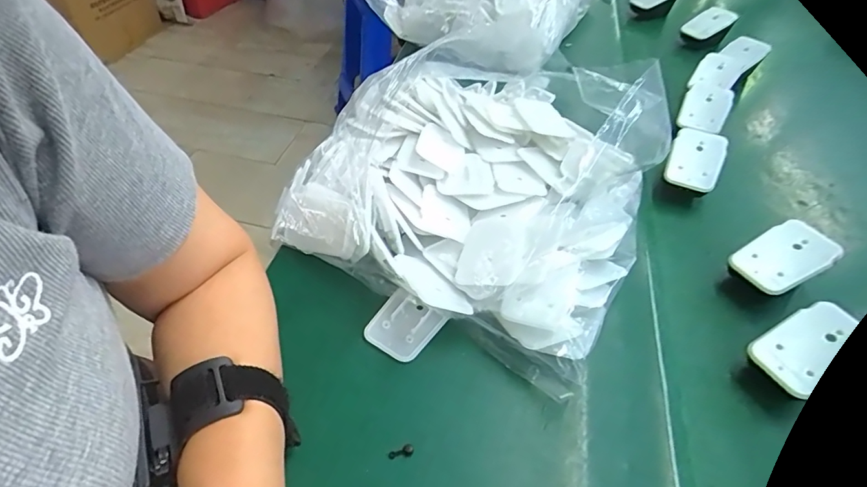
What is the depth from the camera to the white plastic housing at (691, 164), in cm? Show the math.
Edges: (705, 132), (688, 189)
Real size parallel to the image plane ~ 5.5 cm
Size in the image = sqrt((705 - 688)**2 + (189 - 132)**2) = 59 px
Focal length ~ 480 px
Distance = focal length * real size / size in the image = 480 * 5.5 / 59 = 44.7 cm
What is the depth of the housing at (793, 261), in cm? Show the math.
Edges: (728, 263), (843, 250)
Real size parallel to the image plane ~ 8.6 cm
Size in the image = sqrt((843 - 728)**2 + (263 - 250)**2) = 116 px
Distance = focal length * real size / size in the image = 480 * 8.6 / 116 = 35.6 cm
